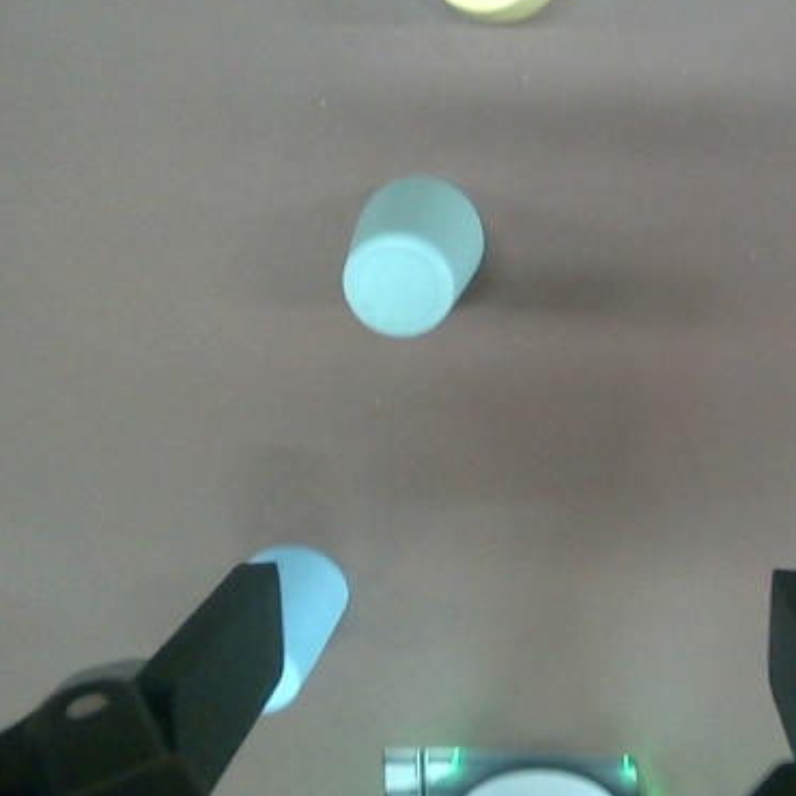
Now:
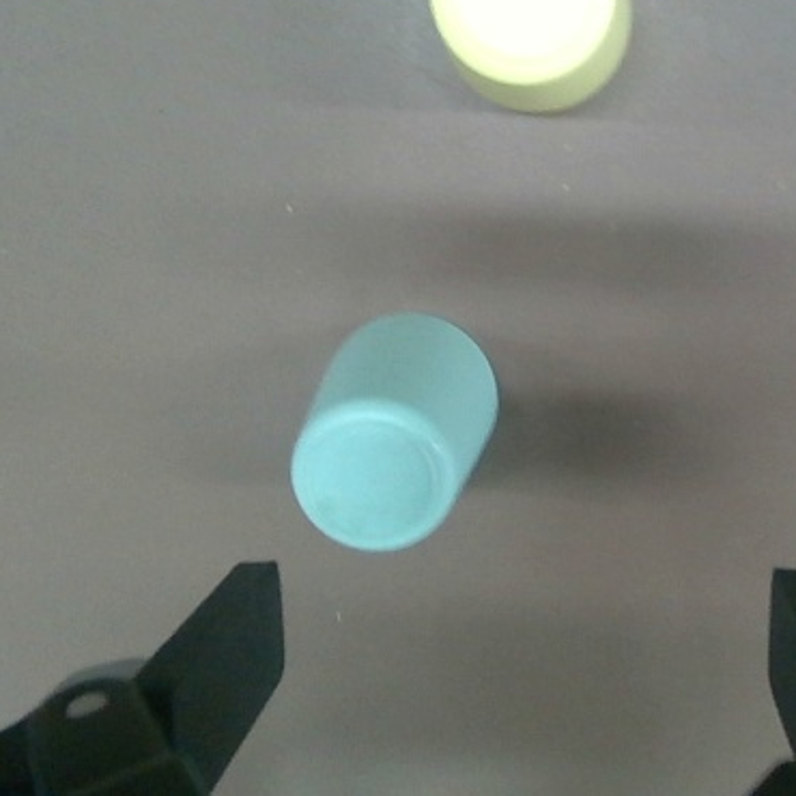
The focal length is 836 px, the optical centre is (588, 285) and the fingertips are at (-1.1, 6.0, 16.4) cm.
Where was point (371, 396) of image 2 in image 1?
[396, 230]
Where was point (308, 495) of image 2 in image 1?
[355, 299]
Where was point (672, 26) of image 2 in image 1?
out of view
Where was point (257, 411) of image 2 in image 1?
[309, 252]
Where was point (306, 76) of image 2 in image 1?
[328, 3]
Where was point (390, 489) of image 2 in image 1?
[410, 294]
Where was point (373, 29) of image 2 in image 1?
out of view
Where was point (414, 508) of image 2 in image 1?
[427, 307]
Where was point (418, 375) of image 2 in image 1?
[428, 215]
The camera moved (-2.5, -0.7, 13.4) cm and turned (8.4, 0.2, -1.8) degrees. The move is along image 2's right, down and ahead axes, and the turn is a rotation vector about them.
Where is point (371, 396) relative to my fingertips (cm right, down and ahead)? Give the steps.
Same point in image 1: (396, 230)
Lens distortion: small
Without the rotation = (396, 230) rotated by (-8.4, -0.2, 1.8) degrees = (393, 347)
Disparity in y = 347 - 396 = -49 px
Pixels from centre = 347 - 285 = 62 px
Depth = (focal length × move down - pixels from centre × move ahead) / disparity = (836 × (-0.7) - 62 × 13.4) / (-49) = (-585.2 - 830.8) / (-49) = -1416 / (-49) = 28.9 cm
Right of the camera = (x - centre x) × depth / focal length = (371 - 588) × 28.9 / 836 = -7.5 cm
Down from the camera = (y - centre y) × depth / focal length = (396 - 285) × 28.9 / 836 = 3.8 cm
Offset = (right, down, depth) - fingertips = (-7.5, 3.8, 28.9) - (-1.1, 6.0, 16.4) = (-6.4, -2.2, 12.5) cm
Between the fingers? no
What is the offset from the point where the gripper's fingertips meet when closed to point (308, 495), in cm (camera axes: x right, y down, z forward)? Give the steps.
Same point in image 1: (355, 299)
Lens distortion: small
Without the rotation = (355, 299) rotated by (-8.4, -0.2, 1.8) degrees = (347, 415)
Disparity in y = 415 - 495 = -80 px
Pixels from centre = 415 - 285 = 130 px
Depth = (focal length × move down - pixels from centre × move ahead) / disparity = (836 × (-0.7) - 130 × 13.4) / (-80) = (-585.2 - 1742) / (-80) = -2327.2 / (-80) = 29.1 cm
Right of the camera = (x - centre x) × depth / focal length = (308 - 588) × 29.1 / 836 = -9.7 cm
Down from the camera = (y - centre y) × depth / focal length = (495 - 285) × 29.1 / 836 = 7.3 cm
Offset = (right, down, depth) - fingertips = (-9.7, 7.3, 29.1) - (-1.1, 6.0, 16.4) = (-8.6, 1.3, 12.7) cm
Between the fingers? no
